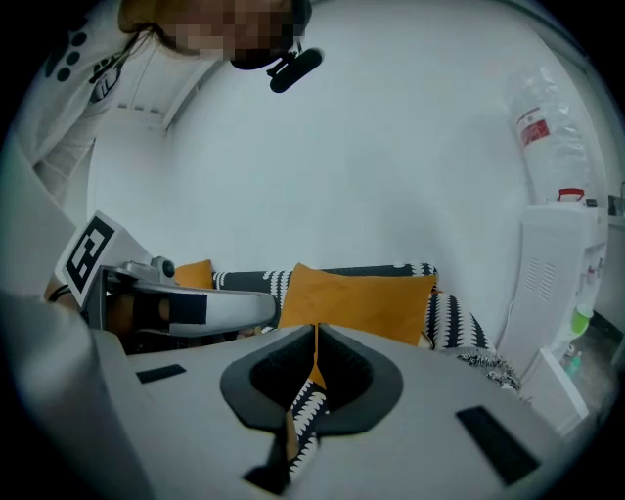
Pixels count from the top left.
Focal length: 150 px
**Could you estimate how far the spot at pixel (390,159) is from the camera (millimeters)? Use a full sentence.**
From the viewpoint of this photo, the spot at pixel (390,159) is 515 mm away.

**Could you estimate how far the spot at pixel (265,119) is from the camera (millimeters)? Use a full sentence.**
From the viewpoint of this photo, the spot at pixel (265,119) is 699 mm away.

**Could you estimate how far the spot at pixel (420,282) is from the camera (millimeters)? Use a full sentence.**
From the viewpoint of this photo, the spot at pixel (420,282) is 338 mm away.

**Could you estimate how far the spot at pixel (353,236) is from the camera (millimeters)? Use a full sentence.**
From the viewpoint of this photo, the spot at pixel (353,236) is 631 mm away.

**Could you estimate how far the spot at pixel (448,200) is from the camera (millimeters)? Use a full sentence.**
From the viewpoint of this photo, the spot at pixel (448,200) is 450 mm away.

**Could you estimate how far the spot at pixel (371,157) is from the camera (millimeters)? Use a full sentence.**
From the viewpoint of this photo, the spot at pixel (371,157) is 544 mm away.

